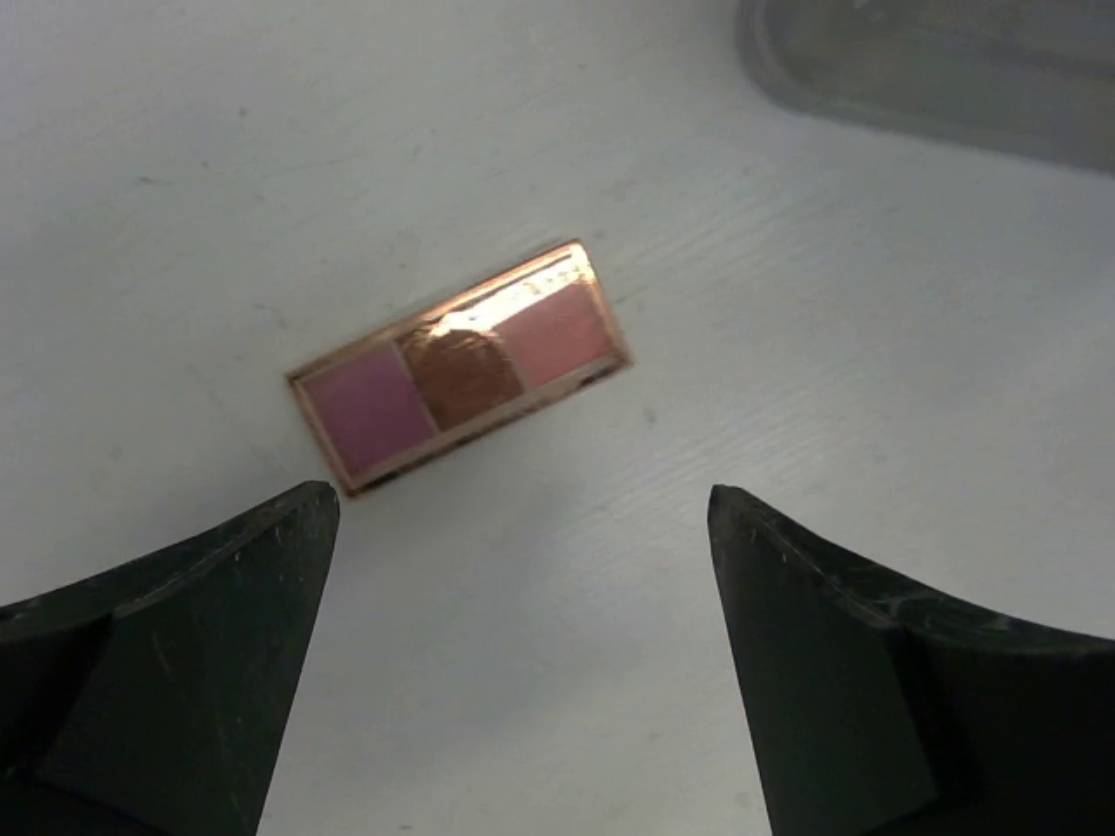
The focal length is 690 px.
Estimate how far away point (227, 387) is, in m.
0.223
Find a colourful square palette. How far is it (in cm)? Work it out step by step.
Pixel: (420, 387)
Edges: (315, 436), (604, 301)
Apparent size = √((604 − 315)² + (436 − 301)²) = 319 px
Physical size ≈ 10.7 cm
Distance from the camera = focal length × physical size ÷ apparent size = 690 × 10.7 ÷ 319 = 23.1 cm
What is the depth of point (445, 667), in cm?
23.9
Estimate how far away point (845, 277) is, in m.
0.246
